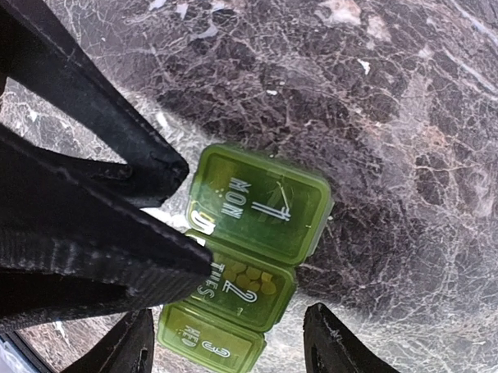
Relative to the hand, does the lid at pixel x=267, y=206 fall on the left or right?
Right
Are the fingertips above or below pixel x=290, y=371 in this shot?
Above
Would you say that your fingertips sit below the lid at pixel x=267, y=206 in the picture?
Yes
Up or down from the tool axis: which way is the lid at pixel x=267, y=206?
Up
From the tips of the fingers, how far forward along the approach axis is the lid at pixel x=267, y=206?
Roughly 0.006 metres
